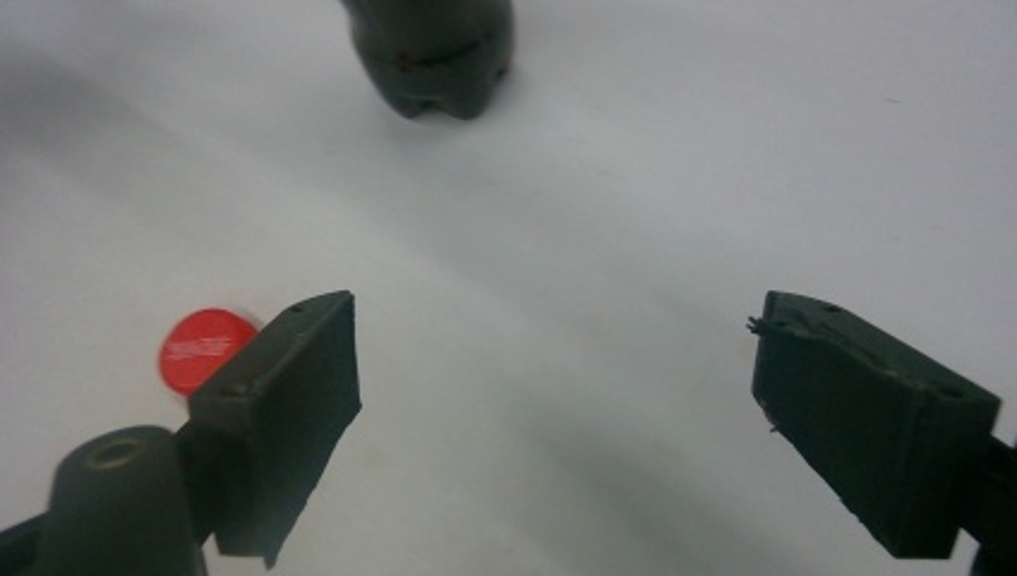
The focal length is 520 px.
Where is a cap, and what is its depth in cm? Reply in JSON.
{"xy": [200, 351], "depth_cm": 16.7}
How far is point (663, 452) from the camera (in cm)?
15.1
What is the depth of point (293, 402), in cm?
7.4
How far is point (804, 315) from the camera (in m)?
0.084
